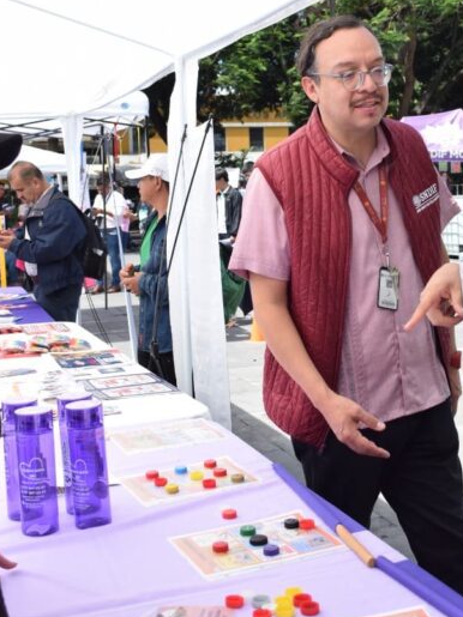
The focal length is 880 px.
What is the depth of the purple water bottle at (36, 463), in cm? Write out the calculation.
Endpoints: (32, 406), (40, 536)
True size ≈ 29.0 cm
Size in pixels = √((40 − 32)² + (536 − 406)²) = 130 px
Distance = focal length × true size / size in pixels = 880 × 29.0 / 130 = 196.3 cm
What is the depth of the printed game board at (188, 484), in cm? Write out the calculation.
Endpoints: (128, 491), (245, 469)
True size ≈ 31.7 cm
Size in pixels = √((245 − 128)² + (491 − 469)²) = 119 px
Distance = focal length × true size / size in pixels = 880 × 31.7 / 119 = 234.4 cm
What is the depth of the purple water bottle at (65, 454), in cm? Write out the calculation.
Endpoints: (87, 392), (68, 514)
True size ≈ 28.7 cm
Size in pixels = √((87 − 68)² + (514 − 392)²) = 123 px
Distance = focal length × true size / size in pixels = 880 × 28.7 / 123 = 205.3 cm
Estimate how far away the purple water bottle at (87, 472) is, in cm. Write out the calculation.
Endpoints: (82, 401), (92, 528)
True size ≈ 29.2 cm
Size in pixels = √((92 − 82)² + (528 − 401)²) = 127 px
Distance = focal length × true size / size in pixels = 880 × 29.2 / 127 = 202.3 cm
